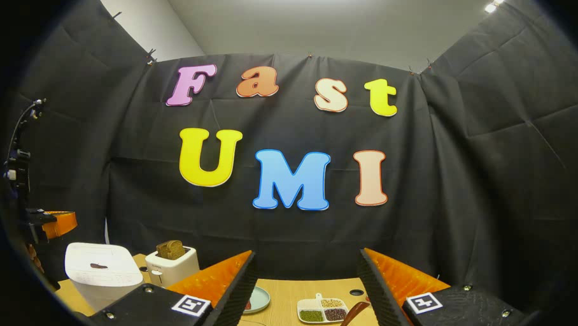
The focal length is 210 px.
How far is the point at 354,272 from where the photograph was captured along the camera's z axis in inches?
32.43

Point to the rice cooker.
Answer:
[98, 270]

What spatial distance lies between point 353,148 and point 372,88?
18.91 inches

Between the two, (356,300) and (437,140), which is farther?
(437,140)

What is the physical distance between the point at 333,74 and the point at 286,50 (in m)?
1.82

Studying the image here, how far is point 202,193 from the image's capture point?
915 millimetres

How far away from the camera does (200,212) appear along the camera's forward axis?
89.4 centimetres

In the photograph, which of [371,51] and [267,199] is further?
[371,51]

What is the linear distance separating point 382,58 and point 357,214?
2.48 m

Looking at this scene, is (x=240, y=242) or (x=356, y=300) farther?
(x=240, y=242)

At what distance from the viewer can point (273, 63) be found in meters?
1.12

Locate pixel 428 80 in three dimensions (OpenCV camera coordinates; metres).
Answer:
(0.944, -0.661, 1.045)

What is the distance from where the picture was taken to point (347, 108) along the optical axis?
1056mm

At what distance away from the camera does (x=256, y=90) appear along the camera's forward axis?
3.481ft

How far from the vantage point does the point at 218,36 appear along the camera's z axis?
2256mm

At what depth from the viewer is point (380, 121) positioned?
104.4 cm

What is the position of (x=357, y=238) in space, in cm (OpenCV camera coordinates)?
(32.0, 41.0, 86.7)

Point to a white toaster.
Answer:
[171,262]

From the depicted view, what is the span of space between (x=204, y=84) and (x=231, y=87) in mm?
175
